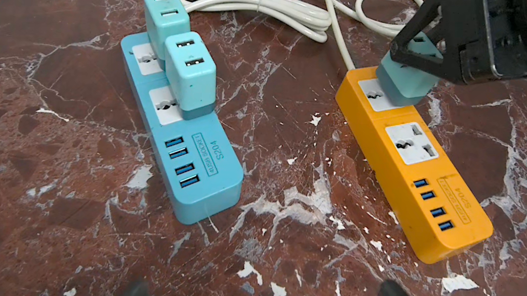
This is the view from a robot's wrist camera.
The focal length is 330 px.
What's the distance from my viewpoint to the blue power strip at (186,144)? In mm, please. 238 mm
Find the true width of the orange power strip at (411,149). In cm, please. 5.6 cm
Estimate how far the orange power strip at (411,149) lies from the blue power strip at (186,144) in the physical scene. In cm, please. 17.6 cm
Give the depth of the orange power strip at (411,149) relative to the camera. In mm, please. 268 mm
